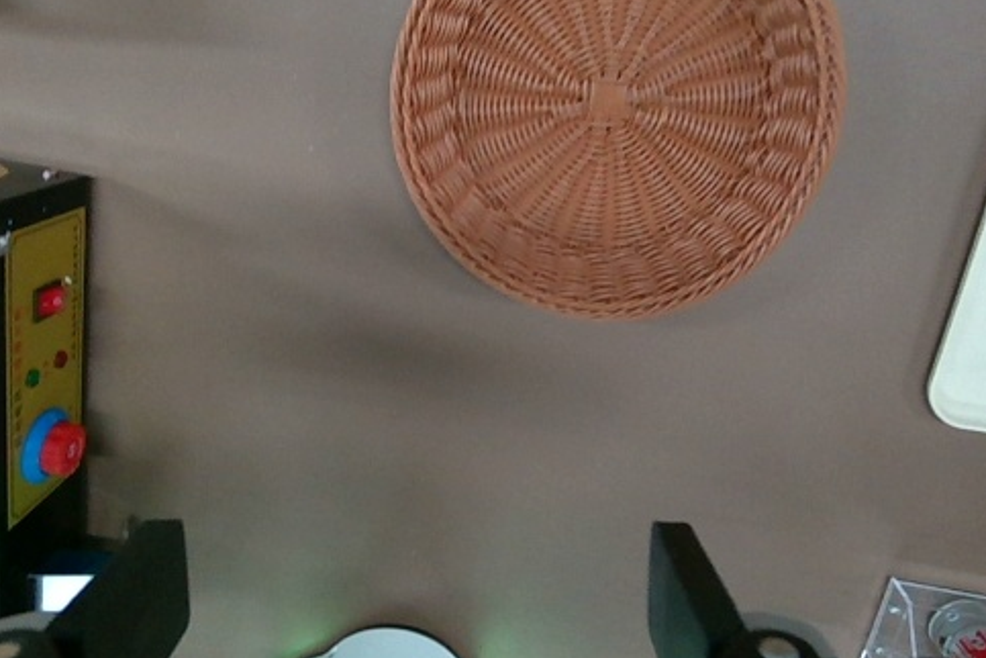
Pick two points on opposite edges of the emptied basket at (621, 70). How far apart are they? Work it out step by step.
True span ≈ 28.7 cm
Opposite edges: (406, 18), (829, 159)
Span in pixels = √((829 − 406)² + (159 − 18)²) = 446 px
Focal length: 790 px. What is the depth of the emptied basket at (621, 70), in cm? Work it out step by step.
Distance = focal length × true span ÷ span in pixels = 790 × 28.7 ÷ 446 = 50.8 cm
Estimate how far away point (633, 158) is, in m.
0.565
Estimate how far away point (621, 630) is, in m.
0.696
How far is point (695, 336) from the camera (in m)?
0.612
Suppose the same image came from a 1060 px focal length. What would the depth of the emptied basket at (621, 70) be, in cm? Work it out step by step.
Distance = focal length × true span ÷ span in pixels = 1060 × 28.7 ÷ 446 = 68.2 cm
